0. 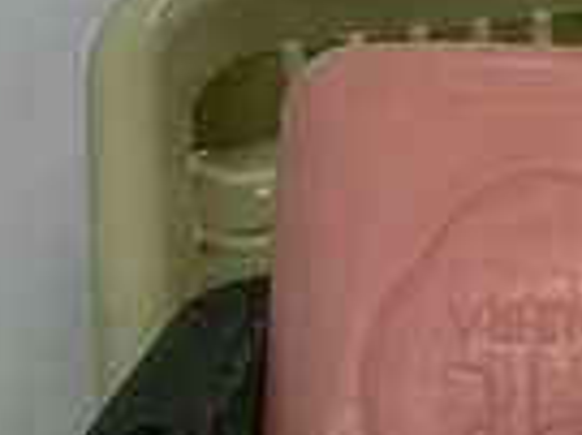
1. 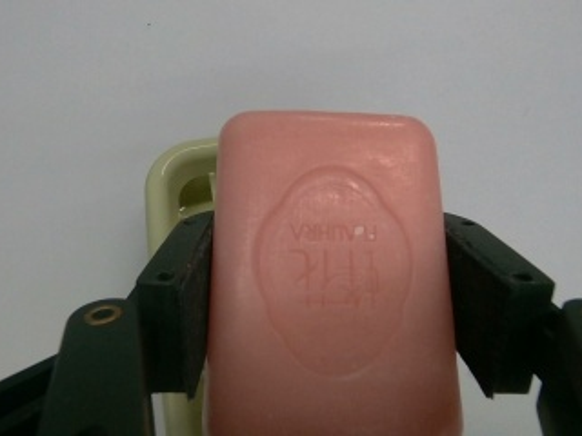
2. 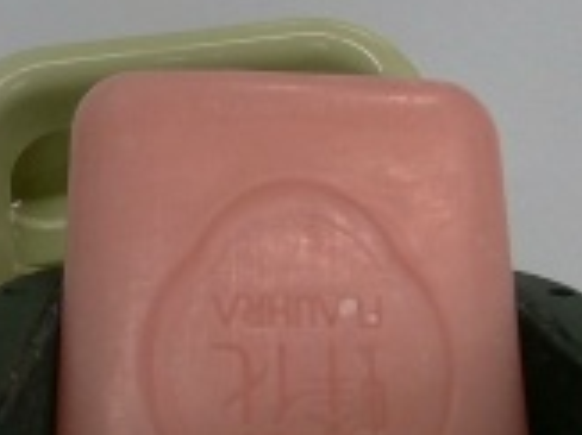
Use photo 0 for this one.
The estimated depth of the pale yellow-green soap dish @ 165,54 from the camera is 12.2 centimetres.
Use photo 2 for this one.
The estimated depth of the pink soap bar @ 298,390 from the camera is 7.8 centimetres.
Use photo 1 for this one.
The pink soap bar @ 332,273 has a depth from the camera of 7.9 centimetres.
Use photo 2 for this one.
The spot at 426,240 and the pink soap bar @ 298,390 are 2.2 centimetres apart.
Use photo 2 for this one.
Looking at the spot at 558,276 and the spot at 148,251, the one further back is the spot at 558,276.
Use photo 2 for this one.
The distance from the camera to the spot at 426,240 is 8.6 centimetres.
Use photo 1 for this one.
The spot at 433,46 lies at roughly 22.6 centimetres from the camera.
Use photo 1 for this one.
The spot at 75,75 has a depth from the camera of 20.2 centimetres.
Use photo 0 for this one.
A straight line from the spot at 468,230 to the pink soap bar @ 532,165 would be 0.9 centimetres long.
